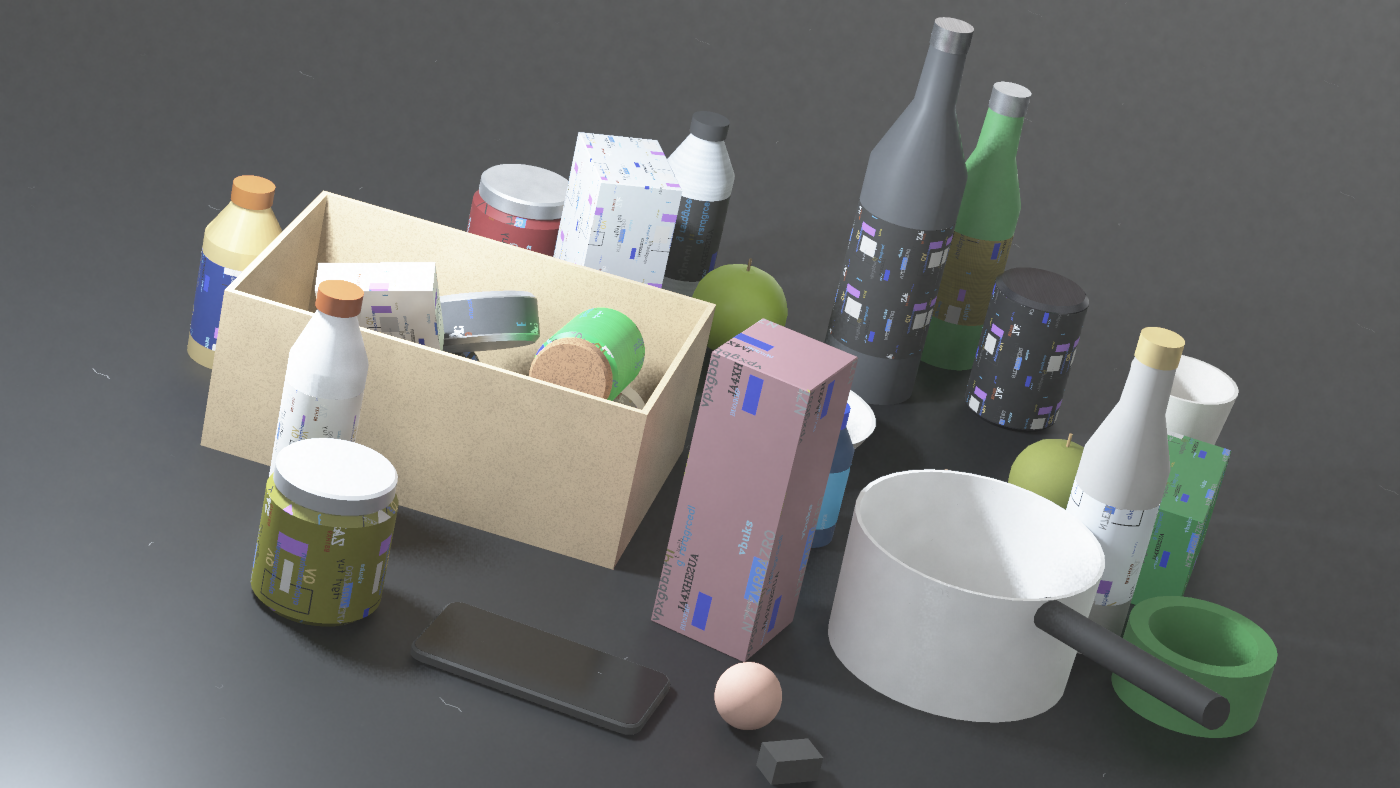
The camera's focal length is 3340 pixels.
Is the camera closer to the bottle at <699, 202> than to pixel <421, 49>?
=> Yes
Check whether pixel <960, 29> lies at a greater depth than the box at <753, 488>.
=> Yes
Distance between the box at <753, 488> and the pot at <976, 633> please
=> ~0.17 metres
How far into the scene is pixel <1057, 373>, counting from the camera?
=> ~2.57 metres
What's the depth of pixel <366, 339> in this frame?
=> ~2.24 metres
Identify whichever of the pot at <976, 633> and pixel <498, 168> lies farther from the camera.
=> Pixel <498, 168>
